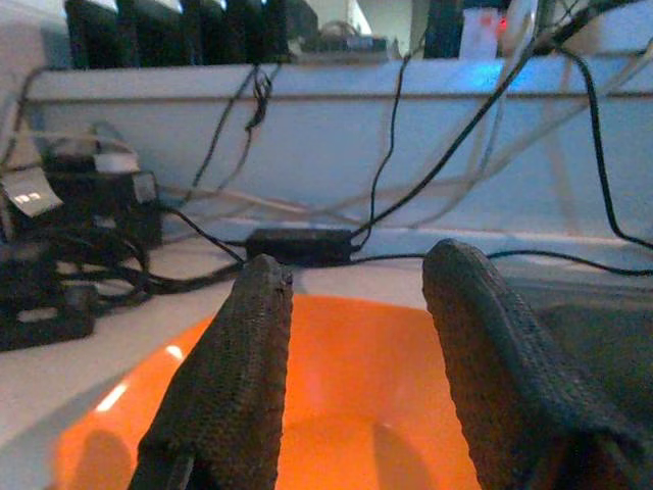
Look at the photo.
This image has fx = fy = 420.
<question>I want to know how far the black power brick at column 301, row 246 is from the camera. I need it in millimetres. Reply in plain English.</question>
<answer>The black power brick at column 301, row 246 is at a depth of 510 mm.</answer>
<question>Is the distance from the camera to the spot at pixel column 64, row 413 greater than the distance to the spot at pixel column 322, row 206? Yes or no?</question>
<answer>no</answer>
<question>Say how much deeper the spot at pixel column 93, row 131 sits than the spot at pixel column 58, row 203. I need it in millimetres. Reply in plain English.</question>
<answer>The spot at pixel column 93, row 131 is more remote from the camera than the spot at pixel column 58, row 203 by 105 mm.</answer>
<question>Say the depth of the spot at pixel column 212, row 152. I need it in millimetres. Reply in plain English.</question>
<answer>Along the camera's viewing axis, the spot at pixel column 212, row 152 is 557 mm out.</answer>
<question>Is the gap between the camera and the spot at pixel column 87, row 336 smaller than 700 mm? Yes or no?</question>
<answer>yes</answer>
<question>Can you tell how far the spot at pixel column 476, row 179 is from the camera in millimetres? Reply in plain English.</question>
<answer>From the lens, the spot at pixel column 476, row 179 is about 492 mm away.</answer>
